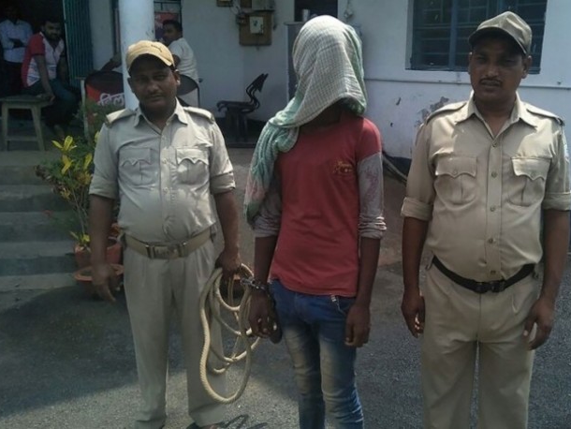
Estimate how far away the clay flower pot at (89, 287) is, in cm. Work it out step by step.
Endpoints: (73, 277), (123, 270)
Actual size ≈ 39.3 cm
Size in the image = √((123 - 73)² + (277 - 270)²) = 50 px
Focal length ≈ 570 px
Distance = focal length × actual size / size in the image = 570 × 39.3 / 50 = 448.0 cm
